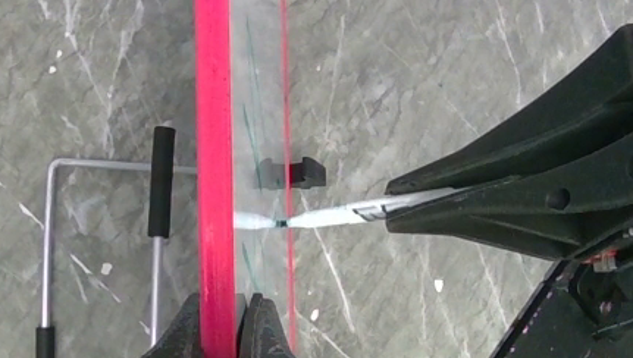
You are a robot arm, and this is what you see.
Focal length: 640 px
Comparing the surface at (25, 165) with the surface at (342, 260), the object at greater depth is the surface at (342, 260).
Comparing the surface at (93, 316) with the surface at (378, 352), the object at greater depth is the surface at (378, 352).
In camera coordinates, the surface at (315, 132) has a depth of 0.44 m.
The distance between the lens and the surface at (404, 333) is 0.46 m.
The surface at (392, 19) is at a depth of 0.49 m.
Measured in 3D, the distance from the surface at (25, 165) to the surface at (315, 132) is 0.19 m.
